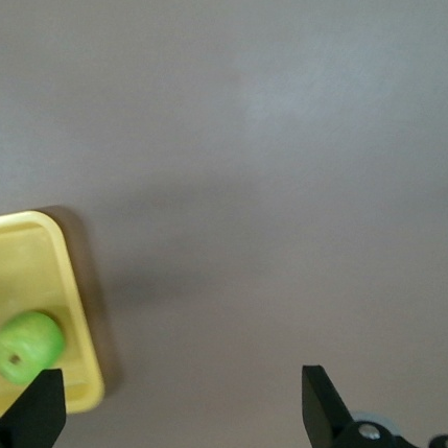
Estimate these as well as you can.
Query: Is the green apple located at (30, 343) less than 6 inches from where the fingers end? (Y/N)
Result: N
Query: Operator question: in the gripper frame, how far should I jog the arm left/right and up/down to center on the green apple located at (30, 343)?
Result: 7.5 inches to the left, 4.1 inches down
